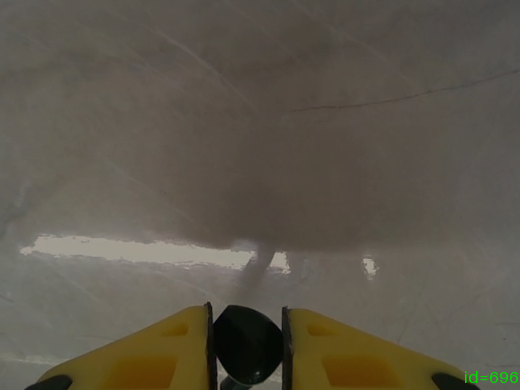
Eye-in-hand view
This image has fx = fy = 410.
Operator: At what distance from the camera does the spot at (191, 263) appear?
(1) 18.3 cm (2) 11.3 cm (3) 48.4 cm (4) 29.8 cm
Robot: (2) 11.3 cm
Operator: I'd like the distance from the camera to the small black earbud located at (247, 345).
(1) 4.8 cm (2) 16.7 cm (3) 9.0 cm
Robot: (3) 9.0 cm
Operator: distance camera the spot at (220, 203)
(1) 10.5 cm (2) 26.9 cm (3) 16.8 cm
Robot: (1) 10.5 cm
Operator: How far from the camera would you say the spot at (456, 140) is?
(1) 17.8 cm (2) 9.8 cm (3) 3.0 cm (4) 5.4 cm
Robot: (2) 9.8 cm
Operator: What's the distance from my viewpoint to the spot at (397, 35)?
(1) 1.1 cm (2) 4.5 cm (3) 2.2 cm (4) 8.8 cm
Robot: (4) 8.8 cm
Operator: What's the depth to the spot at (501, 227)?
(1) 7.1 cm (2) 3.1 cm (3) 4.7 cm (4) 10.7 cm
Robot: (4) 10.7 cm
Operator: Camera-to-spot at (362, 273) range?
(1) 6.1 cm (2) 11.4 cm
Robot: (2) 11.4 cm
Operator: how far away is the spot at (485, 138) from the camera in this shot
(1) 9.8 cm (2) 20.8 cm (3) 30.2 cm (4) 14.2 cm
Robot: (1) 9.8 cm
